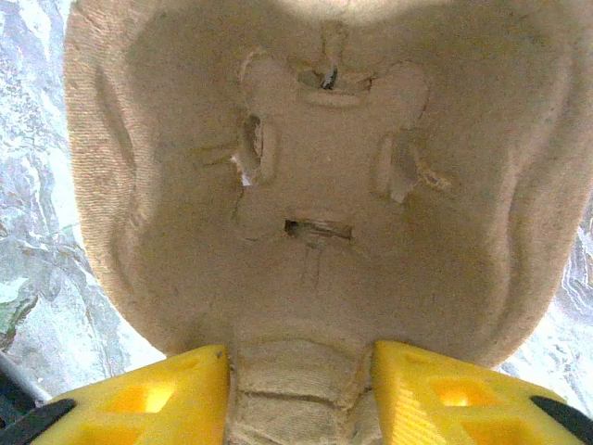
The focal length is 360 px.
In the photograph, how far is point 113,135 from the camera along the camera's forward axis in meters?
0.075

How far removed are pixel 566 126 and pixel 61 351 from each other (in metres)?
0.250

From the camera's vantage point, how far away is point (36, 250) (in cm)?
19.7

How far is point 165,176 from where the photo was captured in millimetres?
85

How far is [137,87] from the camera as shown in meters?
0.076

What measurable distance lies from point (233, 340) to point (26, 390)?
0.202 metres

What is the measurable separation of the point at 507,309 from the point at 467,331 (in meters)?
0.010

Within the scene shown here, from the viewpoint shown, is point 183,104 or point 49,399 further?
point 49,399

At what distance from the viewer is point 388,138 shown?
110 mm

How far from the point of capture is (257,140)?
4.40 inches

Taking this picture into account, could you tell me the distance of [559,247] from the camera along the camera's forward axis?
7.7cm

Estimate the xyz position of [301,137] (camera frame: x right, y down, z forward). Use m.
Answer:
(0.001, -0.027, 0.113)

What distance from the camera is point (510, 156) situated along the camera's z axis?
0.243 ft

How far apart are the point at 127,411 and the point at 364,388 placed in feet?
0.175

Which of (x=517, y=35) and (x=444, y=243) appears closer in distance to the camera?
(x=517, y=35)

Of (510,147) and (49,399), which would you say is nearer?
(510,147)

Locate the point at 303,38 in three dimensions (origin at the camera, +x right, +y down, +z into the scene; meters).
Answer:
(0.001, -0.048, 0.093)

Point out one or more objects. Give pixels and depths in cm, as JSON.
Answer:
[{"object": "pulp cup carrier", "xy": [315, 167], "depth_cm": 11.6}]
